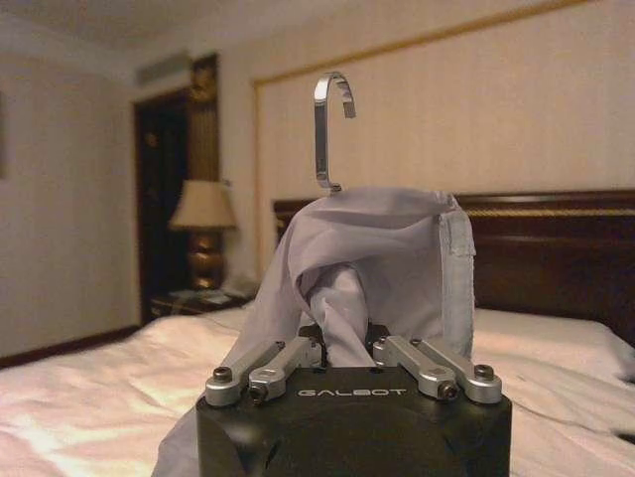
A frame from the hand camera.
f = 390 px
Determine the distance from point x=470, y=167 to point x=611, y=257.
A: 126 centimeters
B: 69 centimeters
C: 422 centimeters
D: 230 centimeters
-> B
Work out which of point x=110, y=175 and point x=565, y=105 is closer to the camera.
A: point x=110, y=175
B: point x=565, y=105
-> B
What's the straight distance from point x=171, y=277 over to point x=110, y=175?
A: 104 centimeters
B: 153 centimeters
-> A
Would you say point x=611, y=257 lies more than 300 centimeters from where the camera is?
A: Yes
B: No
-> B
